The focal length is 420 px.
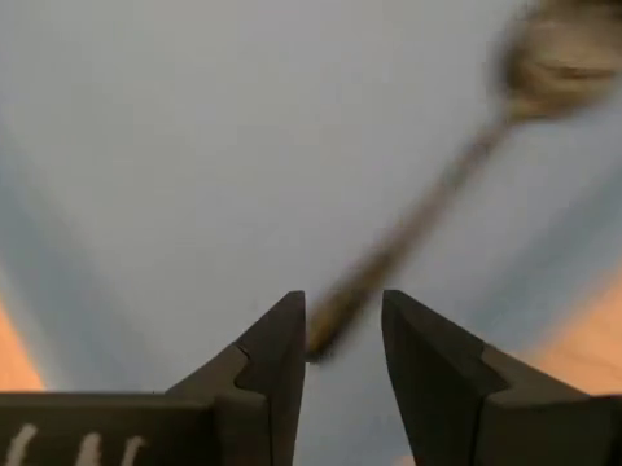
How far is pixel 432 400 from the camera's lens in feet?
0.243

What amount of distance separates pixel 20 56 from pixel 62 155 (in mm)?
73

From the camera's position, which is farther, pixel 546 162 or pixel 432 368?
pixel 546 162

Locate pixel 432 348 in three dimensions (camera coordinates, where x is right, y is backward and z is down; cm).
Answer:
(2.1, -7.4, 2.0)

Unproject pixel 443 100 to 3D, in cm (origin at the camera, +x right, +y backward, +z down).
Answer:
(5.0, -15.9, -5.0)

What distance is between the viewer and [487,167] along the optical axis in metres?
0.150

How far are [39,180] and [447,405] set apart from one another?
0.207 metres

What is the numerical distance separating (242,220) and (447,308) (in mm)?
84

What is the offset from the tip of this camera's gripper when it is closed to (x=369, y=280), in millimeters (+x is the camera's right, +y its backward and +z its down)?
(13, -42, -2)

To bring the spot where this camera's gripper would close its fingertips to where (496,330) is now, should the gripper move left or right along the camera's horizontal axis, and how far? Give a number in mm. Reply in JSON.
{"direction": "right", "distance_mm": 53}

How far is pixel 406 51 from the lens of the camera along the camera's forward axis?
16.8cm

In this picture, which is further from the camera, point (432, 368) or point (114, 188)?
point (114, 188)

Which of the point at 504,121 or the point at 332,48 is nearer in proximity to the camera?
the point at 504,121

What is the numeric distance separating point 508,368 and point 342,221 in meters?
0.099

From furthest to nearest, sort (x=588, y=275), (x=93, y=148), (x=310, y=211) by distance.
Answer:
(x=93, y=148)
(x=310, y=211)
(x=588, y=275)

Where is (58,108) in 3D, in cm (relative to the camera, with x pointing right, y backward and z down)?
(-12.6, -20.5, -6.3)

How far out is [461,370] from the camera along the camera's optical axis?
6.5 cm

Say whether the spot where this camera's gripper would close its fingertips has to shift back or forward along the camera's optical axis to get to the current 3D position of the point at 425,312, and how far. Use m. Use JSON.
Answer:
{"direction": "back", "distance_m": 0.020}

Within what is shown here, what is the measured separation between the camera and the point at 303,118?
0.564ft

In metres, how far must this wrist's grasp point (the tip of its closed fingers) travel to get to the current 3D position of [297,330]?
0.029

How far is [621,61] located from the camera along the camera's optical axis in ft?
0.480

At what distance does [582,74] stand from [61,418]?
178mm

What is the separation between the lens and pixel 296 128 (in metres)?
0.172

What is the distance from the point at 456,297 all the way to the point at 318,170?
7.0cm

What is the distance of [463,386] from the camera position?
0.206 ft

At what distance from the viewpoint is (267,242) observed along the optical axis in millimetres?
164

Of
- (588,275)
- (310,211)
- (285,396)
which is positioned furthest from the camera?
(310,211)
